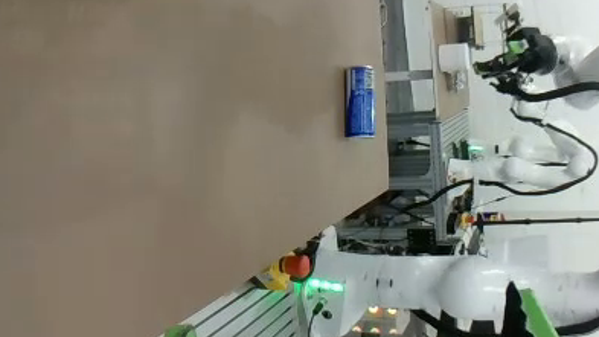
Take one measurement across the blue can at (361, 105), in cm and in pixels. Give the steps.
True span ≈ 13.3 cm
Edge pixels: (361, 66), (361, 136)
Apparent span = 136 − 66 = 70 px
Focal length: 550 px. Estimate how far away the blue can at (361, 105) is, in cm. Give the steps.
Depth = focal length × true span / apparent span = 550 × 13.3 / 70 = 104.5 cm
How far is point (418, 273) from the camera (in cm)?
109.5
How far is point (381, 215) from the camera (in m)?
3.356
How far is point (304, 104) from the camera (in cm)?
85.2
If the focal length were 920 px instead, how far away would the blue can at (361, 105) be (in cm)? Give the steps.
Depth = focal length × true span / apparent span = 920 × 13.3 / 70 = 174.8 cm
